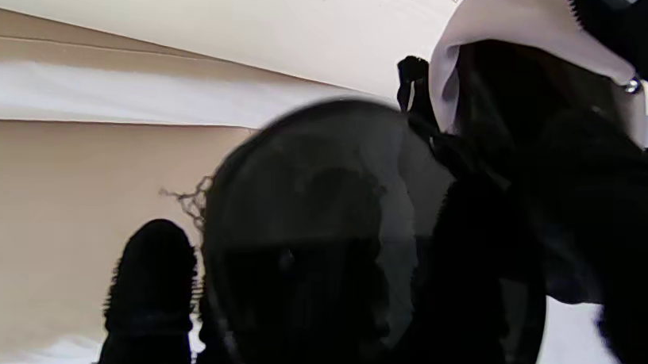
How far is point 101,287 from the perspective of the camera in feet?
1.334

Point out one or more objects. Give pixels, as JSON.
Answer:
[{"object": "dark glasses", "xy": [352, 233]}]

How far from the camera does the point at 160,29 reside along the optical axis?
435 mm

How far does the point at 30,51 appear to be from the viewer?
1.345ft

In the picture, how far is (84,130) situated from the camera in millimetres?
427

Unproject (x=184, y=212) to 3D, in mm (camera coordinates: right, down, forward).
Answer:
(-139, 30, 456)

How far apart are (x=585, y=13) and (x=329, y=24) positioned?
0.345m

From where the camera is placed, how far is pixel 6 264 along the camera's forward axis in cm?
37.6

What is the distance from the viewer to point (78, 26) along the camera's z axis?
433 millimetres

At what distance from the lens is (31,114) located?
15.85 inches

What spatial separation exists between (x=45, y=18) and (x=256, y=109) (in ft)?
0.688

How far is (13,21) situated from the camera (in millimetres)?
408

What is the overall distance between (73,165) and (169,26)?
0.155 metres

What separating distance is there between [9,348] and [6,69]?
23.3 centimetres

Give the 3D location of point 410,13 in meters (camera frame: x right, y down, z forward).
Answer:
(0.079, -0.154, 0.388)
